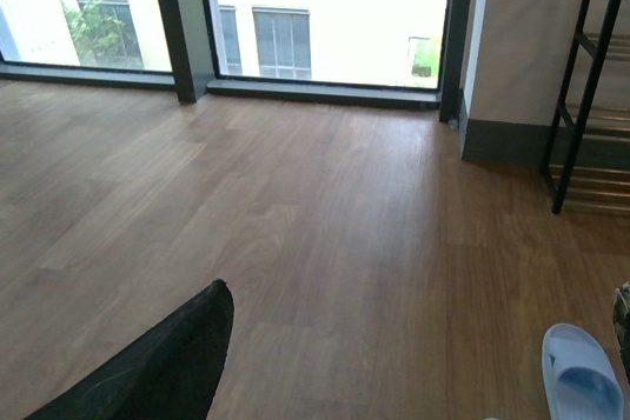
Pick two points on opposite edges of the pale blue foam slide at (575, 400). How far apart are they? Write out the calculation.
True size ≈ 10.0 cm
Edges: (548, 404), (621, 394)
Apparent size = √((621 − 548)² + (404 − 394)²) = 74 px
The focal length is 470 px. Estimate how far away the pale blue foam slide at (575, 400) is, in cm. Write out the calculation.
Distance = focal length × true size ÷ apparent size = 470 × 10.0 ÷ 74 = 63.5 cm
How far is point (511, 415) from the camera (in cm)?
63.4
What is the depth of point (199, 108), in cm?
154.0
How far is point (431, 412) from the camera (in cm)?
64.0
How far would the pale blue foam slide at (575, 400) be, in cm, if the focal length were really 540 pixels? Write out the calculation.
Distance = focal length × true size ÷ apparent size = 540 × 10.0 ÷ 74 = 73.0 cm
